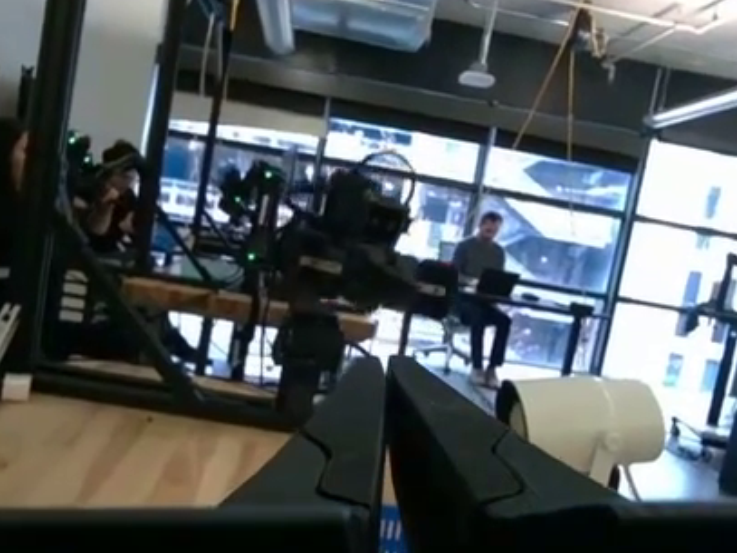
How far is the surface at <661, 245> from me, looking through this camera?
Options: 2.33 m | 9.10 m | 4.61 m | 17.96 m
4.61 m

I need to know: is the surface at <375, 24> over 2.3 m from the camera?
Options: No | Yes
Yes

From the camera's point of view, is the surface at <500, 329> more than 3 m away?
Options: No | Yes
Yes

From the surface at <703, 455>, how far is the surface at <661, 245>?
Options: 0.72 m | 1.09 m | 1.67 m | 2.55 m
1.67 m

